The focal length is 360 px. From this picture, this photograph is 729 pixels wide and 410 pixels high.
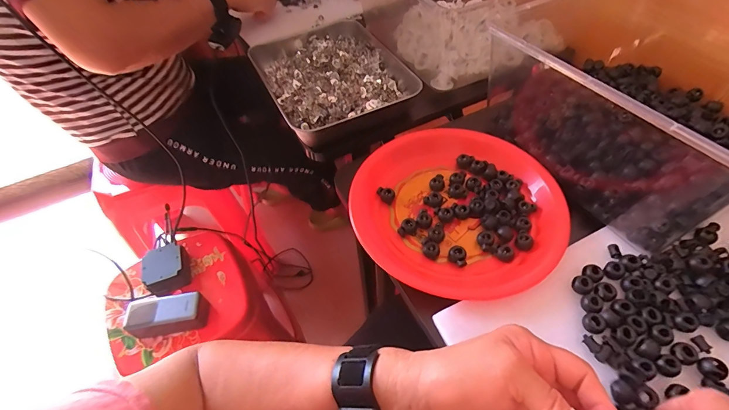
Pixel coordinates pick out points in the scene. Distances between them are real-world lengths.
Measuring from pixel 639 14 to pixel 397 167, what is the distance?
0.421 m

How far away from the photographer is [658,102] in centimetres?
42.7

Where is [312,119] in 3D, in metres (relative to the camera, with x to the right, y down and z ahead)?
(-0.074, -0.122, 0.509)

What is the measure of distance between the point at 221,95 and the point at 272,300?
0.628 m

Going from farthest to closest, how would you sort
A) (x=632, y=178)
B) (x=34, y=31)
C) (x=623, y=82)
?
(x=34, y=31) > (x=623, y=82) > (x=632, y=178)

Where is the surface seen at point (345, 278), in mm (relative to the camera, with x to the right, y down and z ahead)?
(-62, 239, 1158)

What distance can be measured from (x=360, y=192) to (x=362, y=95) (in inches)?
6.71

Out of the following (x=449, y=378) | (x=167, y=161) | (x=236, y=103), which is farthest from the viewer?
(x=236, y=103)

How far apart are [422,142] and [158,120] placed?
0.553m

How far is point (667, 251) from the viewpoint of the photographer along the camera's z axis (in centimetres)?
35.7

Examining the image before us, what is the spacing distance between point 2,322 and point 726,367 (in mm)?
2059

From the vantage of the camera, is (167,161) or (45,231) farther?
(45,231)

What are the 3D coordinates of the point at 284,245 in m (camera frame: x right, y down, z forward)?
(-0.275, 0.138, 1.226)

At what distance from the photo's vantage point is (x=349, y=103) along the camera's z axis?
503 millimetres

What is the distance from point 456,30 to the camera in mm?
600

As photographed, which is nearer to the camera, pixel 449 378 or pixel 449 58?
pixel 449 378

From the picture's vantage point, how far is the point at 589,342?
305mm

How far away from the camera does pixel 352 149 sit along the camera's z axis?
1.710 ft

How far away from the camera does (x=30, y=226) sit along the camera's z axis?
4.489ft

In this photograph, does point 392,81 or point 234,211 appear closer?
point 392,81

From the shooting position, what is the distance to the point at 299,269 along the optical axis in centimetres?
117.3

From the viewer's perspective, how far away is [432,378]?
246 millimetres

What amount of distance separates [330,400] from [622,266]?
29.5 centimetres
